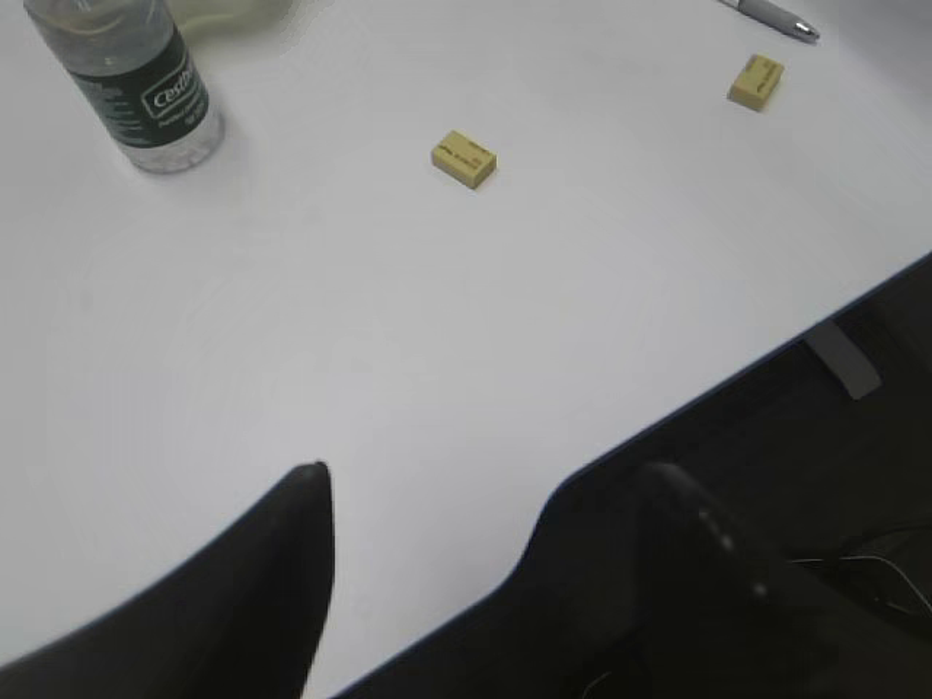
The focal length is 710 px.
Question: Does the ray from the fingers go within 0.45 in of the small yellow eraser block near (457, 156)?
Answer: no

Question: To point my fingers straight at the pen, up or down in my image?
Answer: up

Question: the bottle less than 5 in from the end effector fingertips
Answer: no

Question: Find the left/right offset of the pen relative to the tips of the gripper.
Answer: 7.7 in right

Question: From the tips of the fingers, how far forward along the approach axis is the pen?
Answer: 15.4 in

